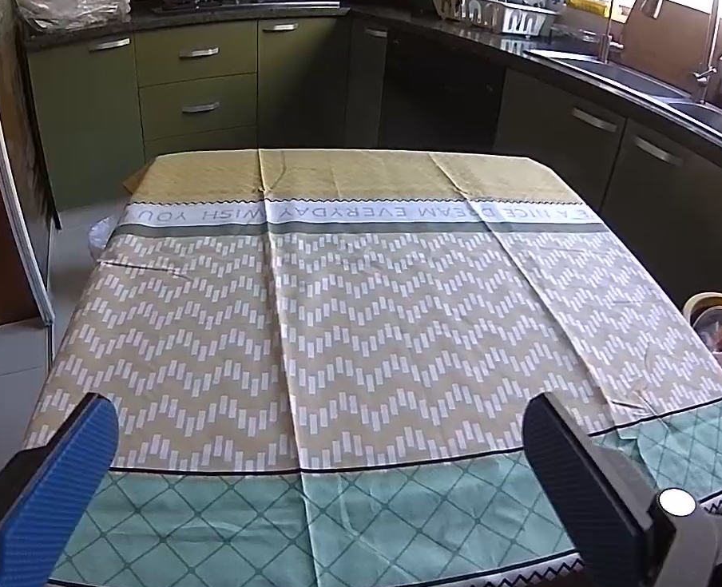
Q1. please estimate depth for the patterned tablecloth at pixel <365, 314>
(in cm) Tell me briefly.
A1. About 41.3cm from the camera.

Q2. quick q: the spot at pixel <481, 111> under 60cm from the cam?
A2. No

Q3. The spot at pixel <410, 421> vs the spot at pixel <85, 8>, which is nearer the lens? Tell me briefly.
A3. The closer one is the spot at pixel <410, 421>.

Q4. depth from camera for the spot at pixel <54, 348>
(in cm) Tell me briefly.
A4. Roughly 123.4cm from the viewpoint.

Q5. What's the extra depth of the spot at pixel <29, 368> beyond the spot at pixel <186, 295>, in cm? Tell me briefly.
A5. The spot at pixel <29, 368> sits 75.6cm further back.

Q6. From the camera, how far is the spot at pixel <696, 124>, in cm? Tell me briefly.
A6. The spot at pixel <696, 124> sits about 83.7cm away.

